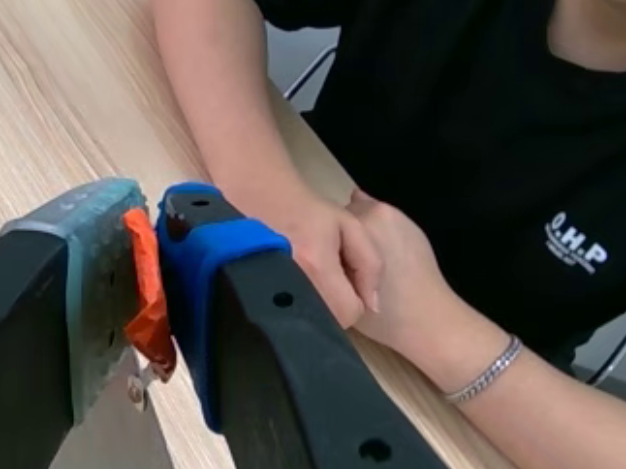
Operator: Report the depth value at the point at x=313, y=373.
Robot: 78 mm from the camera.
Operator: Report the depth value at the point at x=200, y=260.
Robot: 102 mm from the camera.
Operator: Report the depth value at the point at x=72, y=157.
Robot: 524 mm from the camera.
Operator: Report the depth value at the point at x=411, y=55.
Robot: 604 mm from the camera.
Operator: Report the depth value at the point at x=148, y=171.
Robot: 550 mm from the camera.
